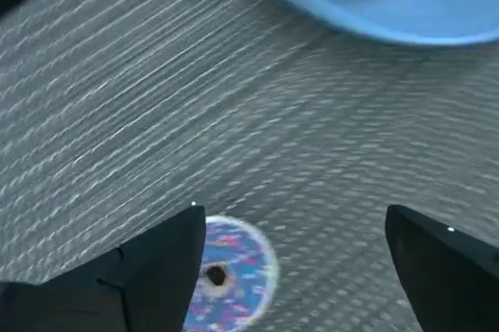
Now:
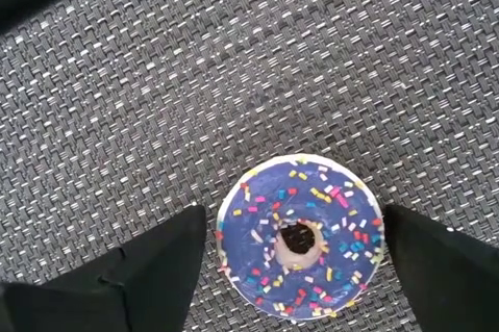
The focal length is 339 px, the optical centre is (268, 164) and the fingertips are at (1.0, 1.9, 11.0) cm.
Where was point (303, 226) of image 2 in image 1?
[217, 268]
